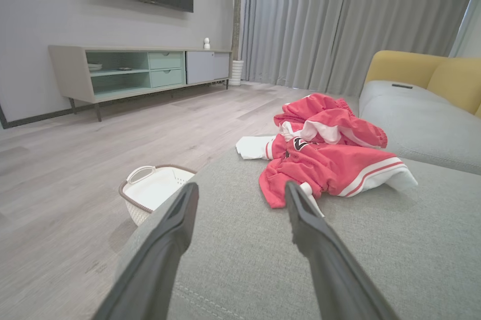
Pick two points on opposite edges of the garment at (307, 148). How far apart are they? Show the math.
Real size ~ 26.2 cm
Opposite edges: (243, 158), (387, 138)
Apparent size = sqrt((387 - 243)**2 + (158 - 138)**2) = 145 px
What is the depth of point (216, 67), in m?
2.789
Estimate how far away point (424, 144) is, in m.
0.663
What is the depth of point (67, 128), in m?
1.506
